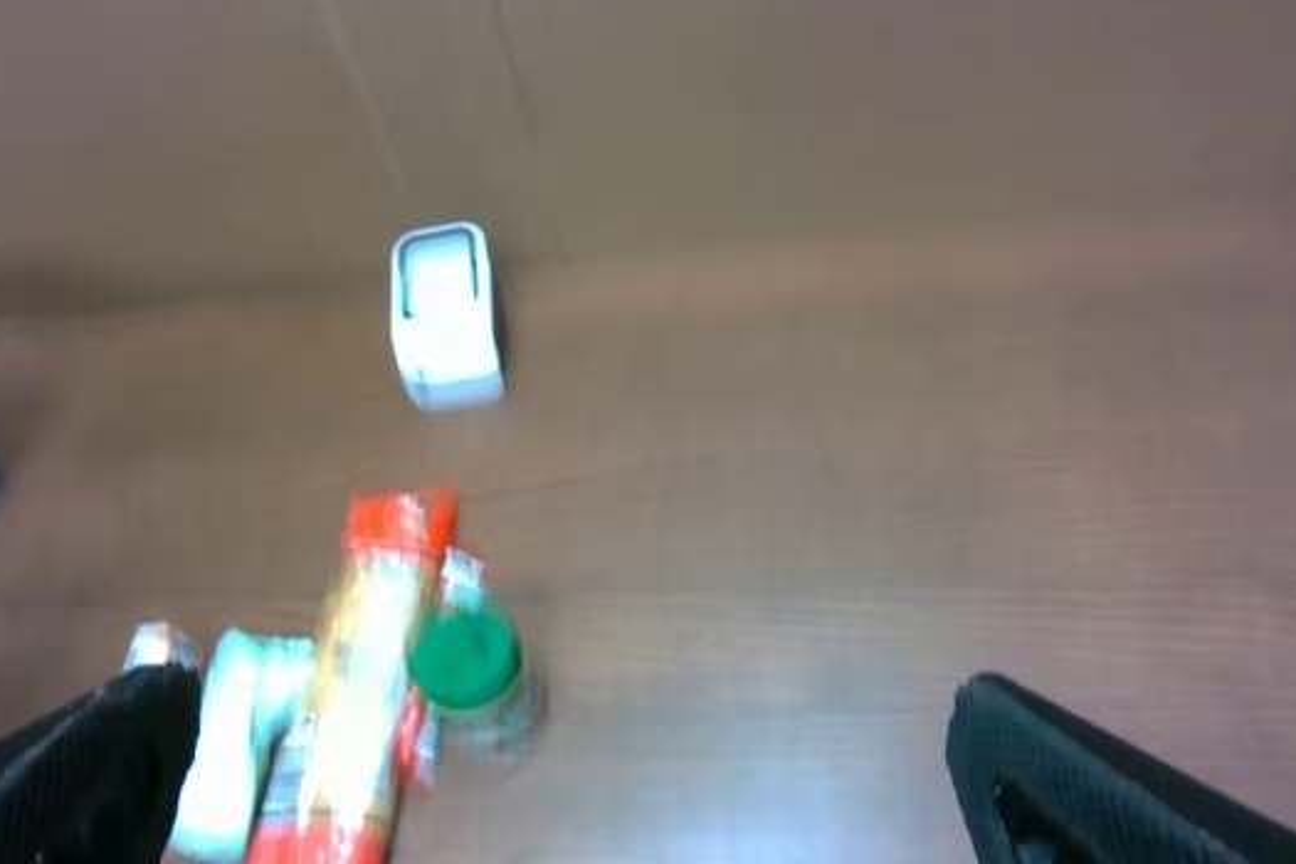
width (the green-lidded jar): 0.058 metres.
